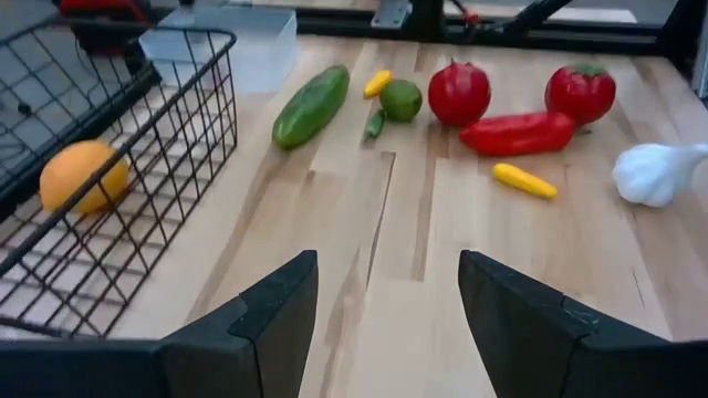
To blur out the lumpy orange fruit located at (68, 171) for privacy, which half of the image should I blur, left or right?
left
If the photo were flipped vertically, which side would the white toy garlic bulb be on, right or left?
right
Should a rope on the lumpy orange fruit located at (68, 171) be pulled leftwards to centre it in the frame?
no
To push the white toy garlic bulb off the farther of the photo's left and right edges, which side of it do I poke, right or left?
right
